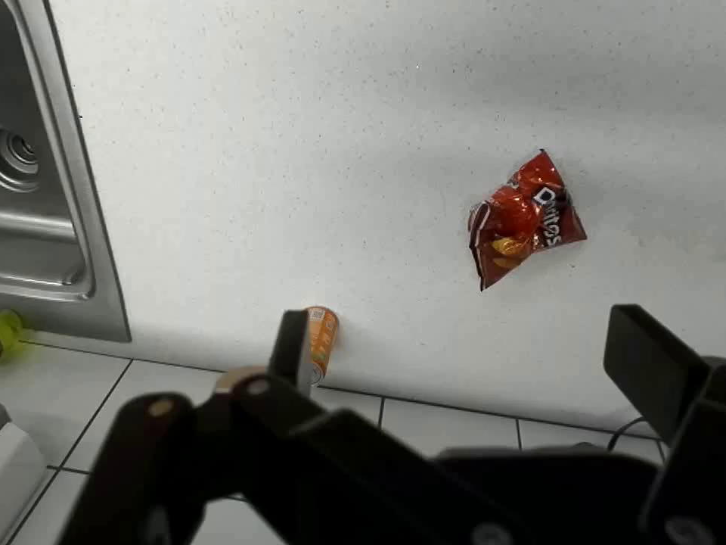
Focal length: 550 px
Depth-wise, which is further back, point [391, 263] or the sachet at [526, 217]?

point [391, 263]

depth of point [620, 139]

56.5 centimeters

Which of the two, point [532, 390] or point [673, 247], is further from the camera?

point [532, 390]

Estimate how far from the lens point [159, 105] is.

62.4 centimeters

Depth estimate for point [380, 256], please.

68.7 centimeters

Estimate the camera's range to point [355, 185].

63.9 centimeters

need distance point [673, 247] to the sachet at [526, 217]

17.8 centimeters

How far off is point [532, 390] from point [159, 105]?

60.5 centimeters

